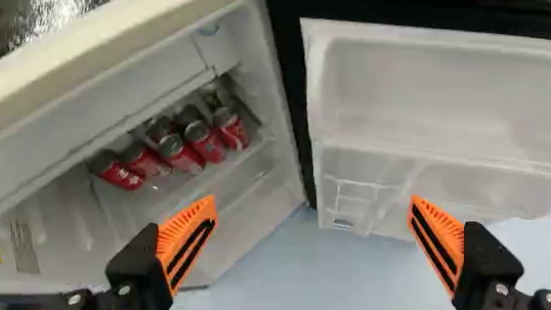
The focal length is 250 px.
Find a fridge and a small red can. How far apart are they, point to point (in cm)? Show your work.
Fridge: pixel (474, 97), depth ≈ 28.9 cm
Small red can: pixel (228, 123), depth ≈ 50.4 cm
Difference across the image ≈ 36.3 cm
Depth difference = 50.4 - 28.9 = 21.5 cm
Total distance = √(difference across the image² + depth difference²) = √(36.3² + 21.5²) = 42.2 cm
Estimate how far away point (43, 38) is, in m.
0.184
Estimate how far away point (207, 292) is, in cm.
79.3
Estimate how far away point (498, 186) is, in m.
0.356
